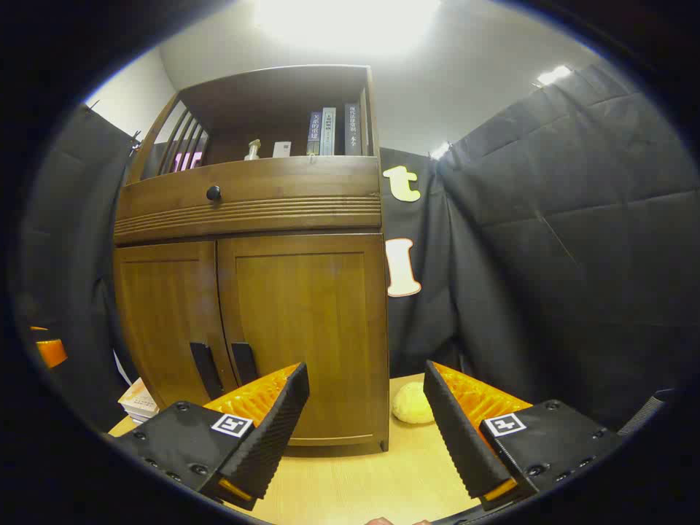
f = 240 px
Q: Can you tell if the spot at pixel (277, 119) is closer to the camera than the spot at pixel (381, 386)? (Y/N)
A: N
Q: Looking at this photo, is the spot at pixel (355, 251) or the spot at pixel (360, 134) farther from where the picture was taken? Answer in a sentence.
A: That's the spot at pixel (360, 134).
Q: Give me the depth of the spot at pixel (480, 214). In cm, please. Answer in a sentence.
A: It's 89.2cm away.
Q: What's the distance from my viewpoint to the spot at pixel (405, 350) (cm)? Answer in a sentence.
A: The camera is 109.4cm from the spot at pixel (405, 350).
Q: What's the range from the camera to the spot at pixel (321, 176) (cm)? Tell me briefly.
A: Approximately 35.9cm.
